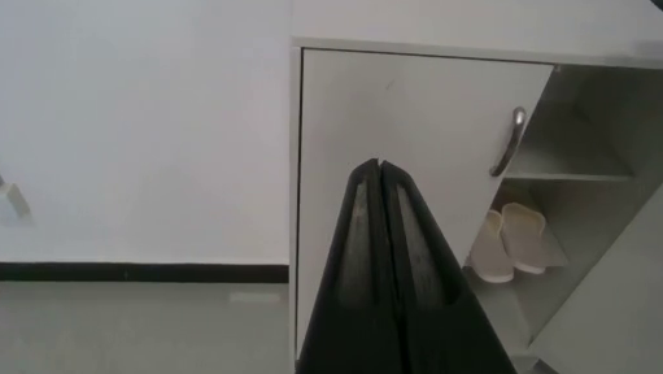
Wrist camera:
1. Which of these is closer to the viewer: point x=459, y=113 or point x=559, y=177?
Point x=459, y=113 sits closer.
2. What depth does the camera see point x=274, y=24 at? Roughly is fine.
Its depth is about 591 millimetres.
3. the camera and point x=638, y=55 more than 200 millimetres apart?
yep
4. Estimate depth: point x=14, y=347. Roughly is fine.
Around 842 millimetres.
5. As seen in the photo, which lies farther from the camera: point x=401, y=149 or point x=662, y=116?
Point x=662, y=116 is farther.
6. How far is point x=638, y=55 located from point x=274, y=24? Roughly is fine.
430 millimetres or so.
